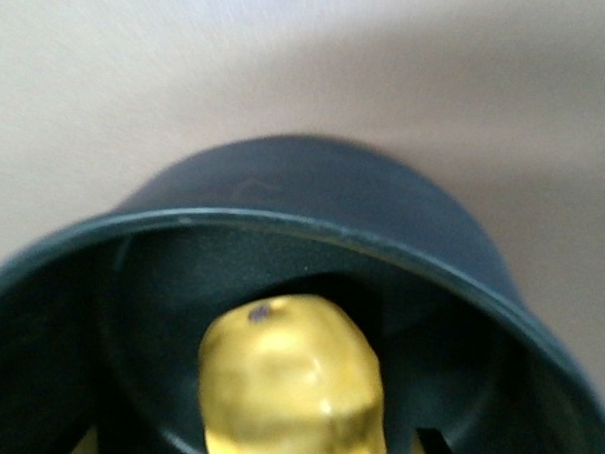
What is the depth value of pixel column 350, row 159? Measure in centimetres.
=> 15.7 centimetres
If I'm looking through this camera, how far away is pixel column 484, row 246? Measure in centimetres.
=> 15.0 centimetres
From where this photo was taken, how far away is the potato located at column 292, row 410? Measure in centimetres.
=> 15.2 centimetres
